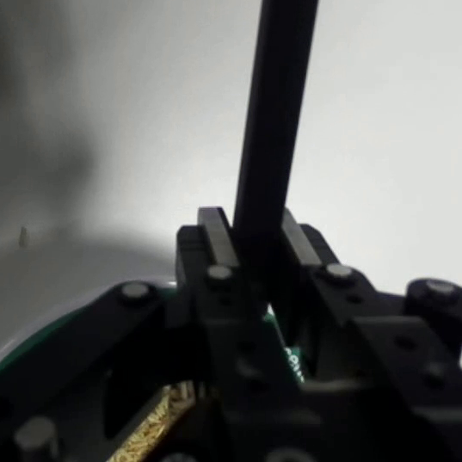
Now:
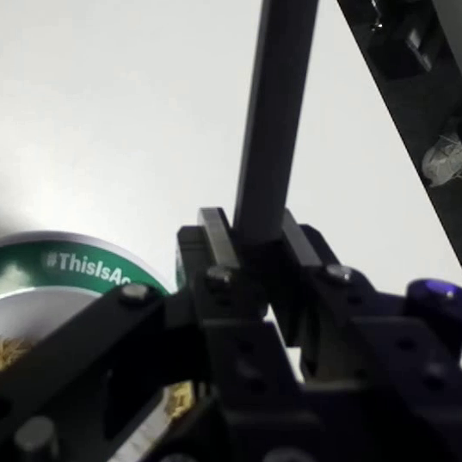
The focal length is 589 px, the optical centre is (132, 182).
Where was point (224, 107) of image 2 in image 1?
[438, 170]
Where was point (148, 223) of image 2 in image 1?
hidden
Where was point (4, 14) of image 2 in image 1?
[218, 53]
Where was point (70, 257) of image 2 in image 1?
hidden
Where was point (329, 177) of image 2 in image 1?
out of view
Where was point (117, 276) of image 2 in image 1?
hidden
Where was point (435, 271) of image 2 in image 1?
out of view
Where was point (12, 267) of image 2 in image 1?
hidden
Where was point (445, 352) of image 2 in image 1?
on the gripper
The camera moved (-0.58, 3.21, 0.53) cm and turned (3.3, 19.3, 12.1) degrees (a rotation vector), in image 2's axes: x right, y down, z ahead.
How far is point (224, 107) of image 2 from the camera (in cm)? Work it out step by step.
Match in image 1: (438, 170)
Lens distortion: small
Without the rotation = (438, 170) rotated by (-3.3, -19.3, -12.1) degrees = (213, 166)
Disparity in y = 166 − 107 = 59 px
Pixels from centre = 166 − 182 = -16 px
Depth = (focal length × move down − pixels from centre × move ahead) ÷ disparity = (589 × 3.21 − (-16) × 0.53) ÷ 59 = (1890.69 − (-8.48)) ÷ 59 = 1899.17 ÷ 59 = 32.2 cm
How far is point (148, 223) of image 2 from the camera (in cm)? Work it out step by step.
Match in image 1: hidden, so can't triangulate
Depth ≈ 28.9 cm
